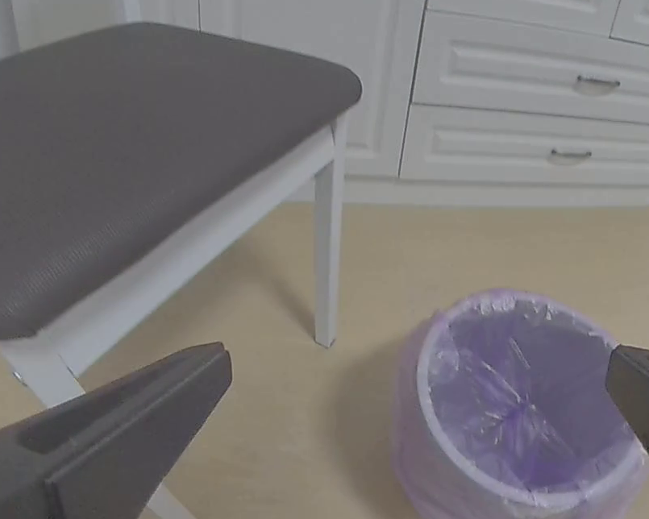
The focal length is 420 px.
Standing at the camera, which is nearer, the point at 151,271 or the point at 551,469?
the point at 151,271

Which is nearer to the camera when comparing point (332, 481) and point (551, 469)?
point (551, 469)

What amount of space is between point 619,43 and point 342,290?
746mm

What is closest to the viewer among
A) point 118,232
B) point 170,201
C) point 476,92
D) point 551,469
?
point 118,232

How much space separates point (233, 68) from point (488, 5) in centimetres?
51.5

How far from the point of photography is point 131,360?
0.656m

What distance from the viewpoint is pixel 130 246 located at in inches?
8.58

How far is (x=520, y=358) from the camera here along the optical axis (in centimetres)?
45.8

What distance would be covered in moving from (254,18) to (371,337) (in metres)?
0.577

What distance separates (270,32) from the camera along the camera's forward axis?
0.668 m

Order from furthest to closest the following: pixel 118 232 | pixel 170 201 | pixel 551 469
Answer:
1. pixel 551 469
2. pixel 170 201
3. pixel 118 232

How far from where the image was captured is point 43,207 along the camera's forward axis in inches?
8.48

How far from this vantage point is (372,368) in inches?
25.81

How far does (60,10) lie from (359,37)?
0.569m

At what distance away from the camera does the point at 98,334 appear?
0.250 m

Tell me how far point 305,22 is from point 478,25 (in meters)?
0.315

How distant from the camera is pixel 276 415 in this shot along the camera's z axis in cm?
60.2

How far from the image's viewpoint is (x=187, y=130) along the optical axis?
28.3 cm

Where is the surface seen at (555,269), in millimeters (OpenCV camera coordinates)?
(472, 39, 795)

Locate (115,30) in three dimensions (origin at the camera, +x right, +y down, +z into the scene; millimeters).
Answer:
(-276, -267, 457)

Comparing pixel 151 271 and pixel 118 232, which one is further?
pixel 151 271

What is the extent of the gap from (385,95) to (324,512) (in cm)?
67.9

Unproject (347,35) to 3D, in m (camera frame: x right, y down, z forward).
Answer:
(0.029, -0.390, 0.665)
